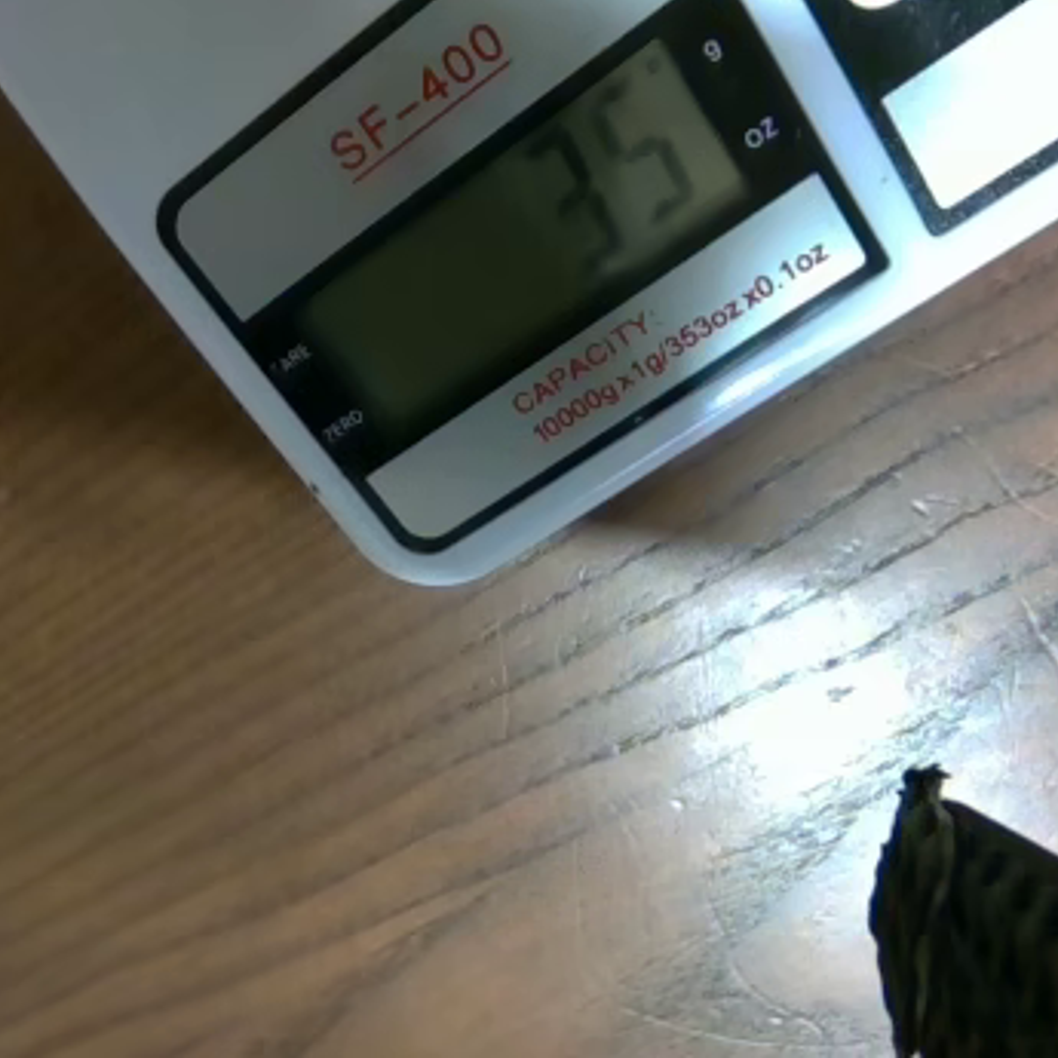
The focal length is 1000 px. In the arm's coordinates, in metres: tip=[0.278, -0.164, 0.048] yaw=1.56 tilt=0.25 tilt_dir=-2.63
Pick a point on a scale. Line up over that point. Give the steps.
Scale: pixel (516, 197)
Where the gripper would land: (462, 640)
Error right in the image ≈ 0.007 m
Error up in the image ≈ 0.063 m
Image right, in the arm's axes = (cos(yaw), sin(yaw)) = (cos(1.56), sin(1.56)) = (0.011, 1.000)
Image up, in the arm's axes = (-sin(yaw), cos(yaw)) = (-1.000, 0.011)
Move = error right × image right + error up × image up = 0.007 × (0.011, 1.000) + 0.063 × (-1.000, 0.011) = (-0.063, 0.008) m
Goal = tip + move = (0.278, -0.164) + (-0.063, 0.008) = (0.215, -0.156) m
Length of the move = √((-0.063)² + 0.008²) = 0.064 m
Lined up to begin with (within 0.02 m)? 0.064 ≥ 0.02, so no
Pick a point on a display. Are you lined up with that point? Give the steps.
Display: pixel (617, 179)
Where the gripper would land: (462, 640)
Error right in the image ≈ 0.018 m
Error up in the image ≈ 0.065 m
Image right, in the arm's axes = (cos(yaw), sin(yaw)) = (cos(1.56), sin(1.56)) = (0.011, 1.000)
Image up, in the arm's axes = (-sin(yaw), cos(yaw)) = (-1.000, 0.011)
Move = error right × image right + error up × image up = 0.018 × (0.011, 1.000) + 0.065 × (-1.000, 0.011) = (-0.065, 0.019) m
Goal = tip + move = (0.278, -0.164) + (-0.065, 0.019) = (0.213, -0.145) m
Length of the move = √((-0.065)² + 0.019²) = 0.068 m
Lined up (within 0.02 m)? 0.068 ≥ 0.02, so no
